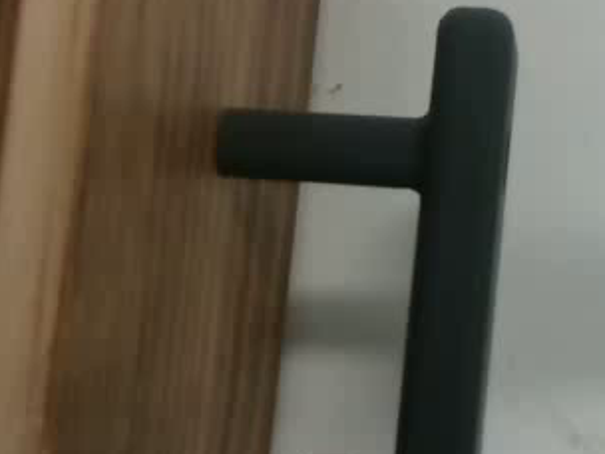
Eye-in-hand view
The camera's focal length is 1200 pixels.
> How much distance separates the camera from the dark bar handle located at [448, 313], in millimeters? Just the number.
229
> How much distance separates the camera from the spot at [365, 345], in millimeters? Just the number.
298
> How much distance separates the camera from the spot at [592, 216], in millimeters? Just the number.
284
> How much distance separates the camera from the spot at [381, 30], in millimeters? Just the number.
309
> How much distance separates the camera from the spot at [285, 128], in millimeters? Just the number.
239
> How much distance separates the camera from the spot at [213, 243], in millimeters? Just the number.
251
